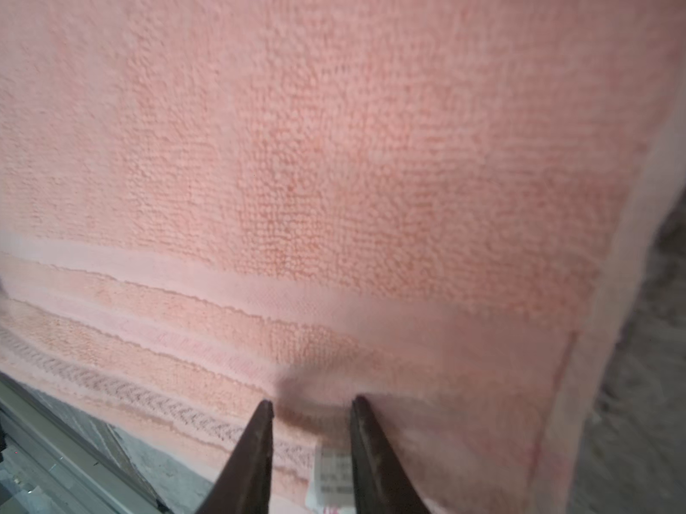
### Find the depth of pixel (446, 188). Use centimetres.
About 6.9 cm

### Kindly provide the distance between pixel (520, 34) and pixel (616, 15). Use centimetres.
About 1.4 cm

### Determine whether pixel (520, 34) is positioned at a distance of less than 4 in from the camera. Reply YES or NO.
YES

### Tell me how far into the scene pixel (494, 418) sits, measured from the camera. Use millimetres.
About 82 mm

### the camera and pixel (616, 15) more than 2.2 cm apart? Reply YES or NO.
YES

